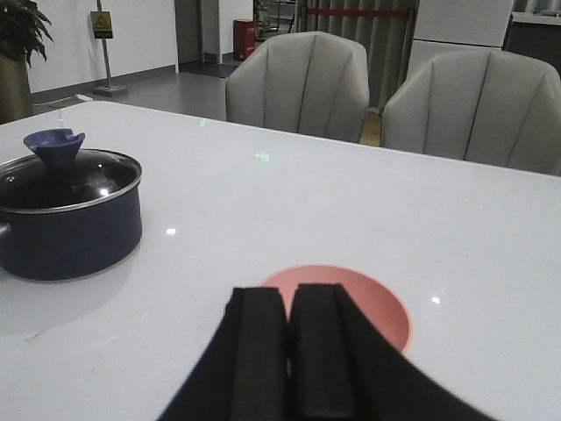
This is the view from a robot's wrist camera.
(1) Say which is nearer to the lens: the point at 552,171 or the point at 190,400.
Solution: the point at 190,400
(2) How far does the camera sit from the point at 121,357?
Solution: 38.1 cm
(3) how much further is the point at 520,95 than the point at 381,211 from the cam
Solution: 50.9 cm
(4) What depth would a depth sensor at the camera report for the point at 330,100?
Solution: 137.5 cm
(5) How far are the point at 330,100 and the point at 190,400 from each other?
Solution: 136.3 cm
(6) Find the real distance, not the image one, between the point at 520,95 and the point at 330,209.
Solution: 81.5 cm
